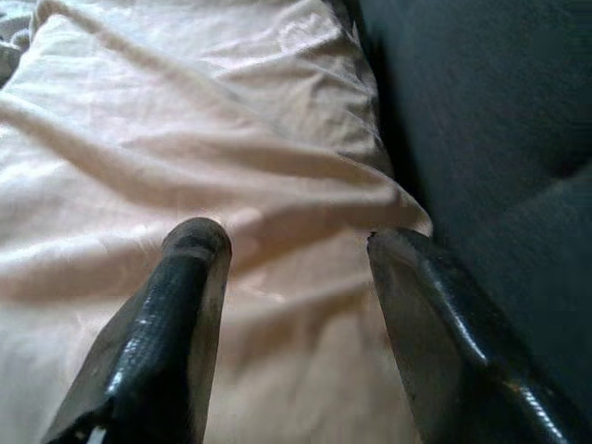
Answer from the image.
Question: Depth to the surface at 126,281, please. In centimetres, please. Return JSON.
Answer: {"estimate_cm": 20.0}

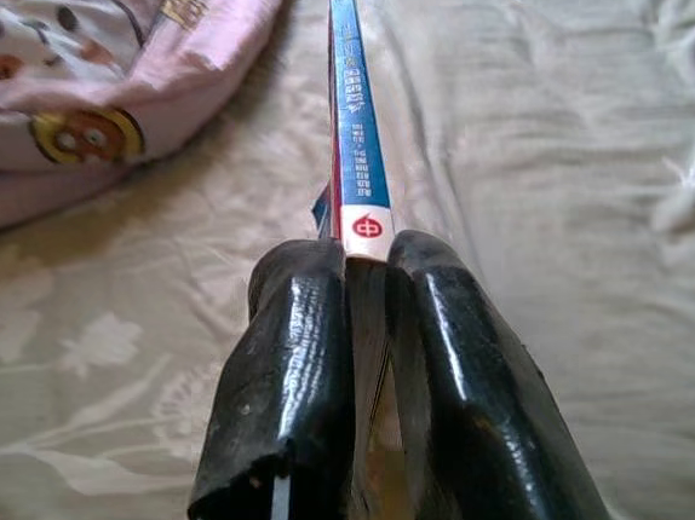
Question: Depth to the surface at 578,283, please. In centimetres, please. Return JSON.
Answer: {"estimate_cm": 33.2}

